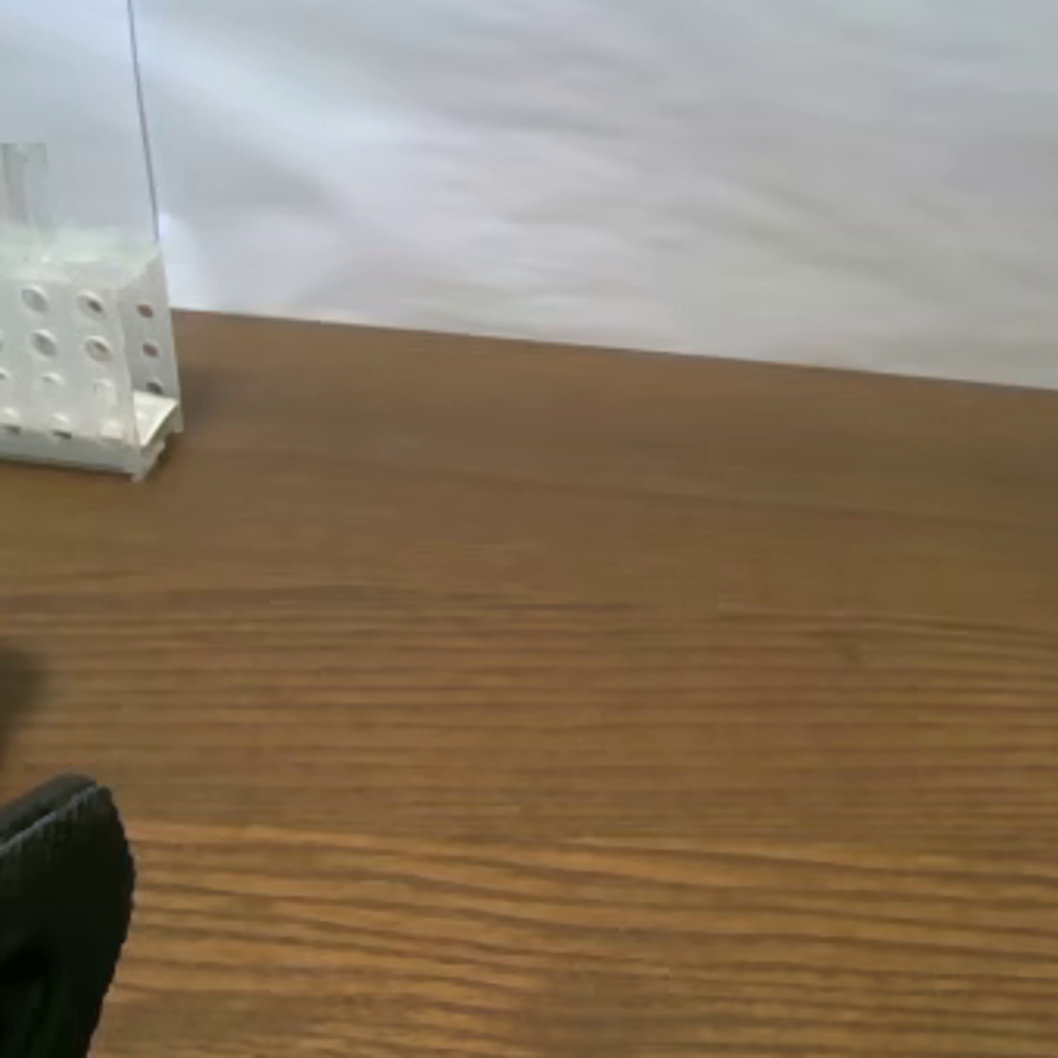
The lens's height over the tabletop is 24.4 centimeters.
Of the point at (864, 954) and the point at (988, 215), the point at (864, 954) is lower.
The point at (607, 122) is 13.0 centimeters above the tabletop.
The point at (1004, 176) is 12.7 centimeters above the tabletop.
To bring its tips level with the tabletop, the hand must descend 16.8 centimeters.
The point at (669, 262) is 5.5 centimeters above the tabletop.
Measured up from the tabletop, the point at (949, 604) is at 0.0 centimeters.
